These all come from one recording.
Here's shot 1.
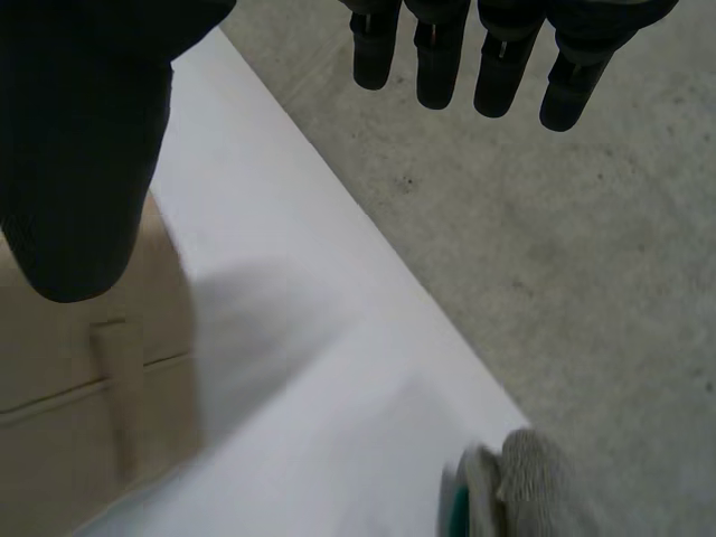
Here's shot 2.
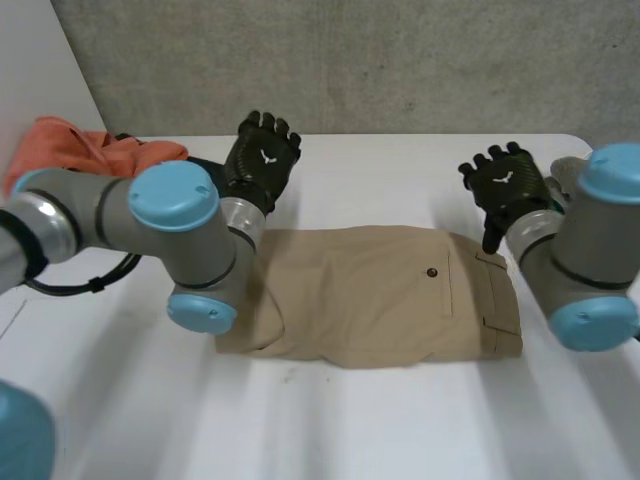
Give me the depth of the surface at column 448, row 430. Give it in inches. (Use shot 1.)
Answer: 16.3
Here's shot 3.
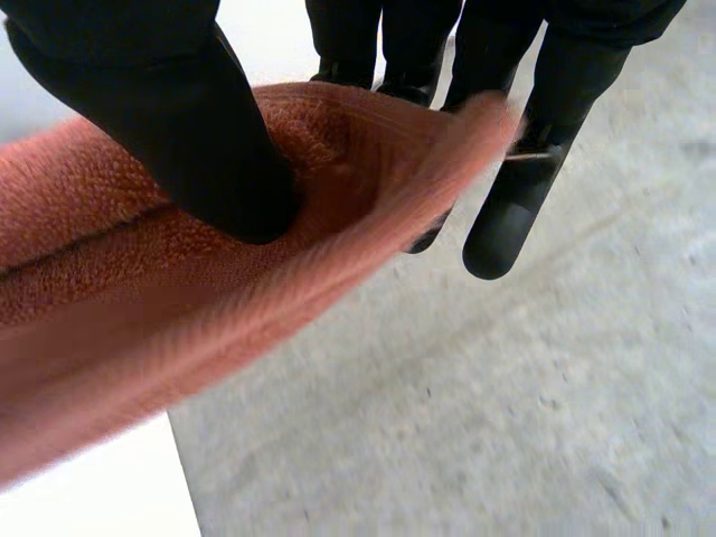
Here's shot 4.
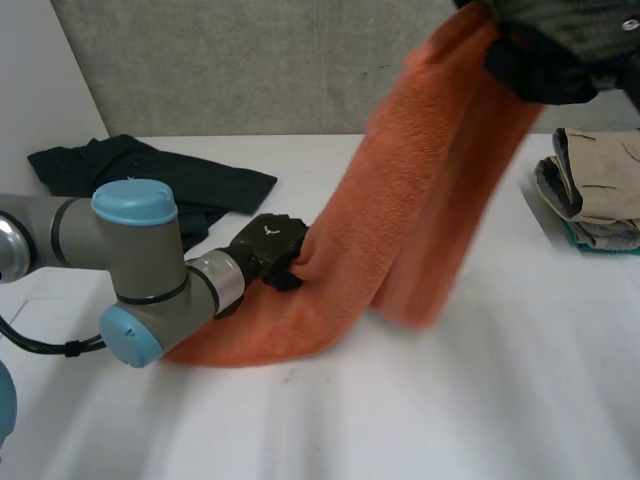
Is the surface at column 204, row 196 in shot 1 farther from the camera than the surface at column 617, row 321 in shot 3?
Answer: no
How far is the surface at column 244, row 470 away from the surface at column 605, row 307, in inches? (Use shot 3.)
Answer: 25.1
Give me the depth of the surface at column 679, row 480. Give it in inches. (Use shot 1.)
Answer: 22.3
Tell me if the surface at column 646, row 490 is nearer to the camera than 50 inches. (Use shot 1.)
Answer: yes
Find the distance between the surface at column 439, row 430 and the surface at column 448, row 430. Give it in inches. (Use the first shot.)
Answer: 0.8
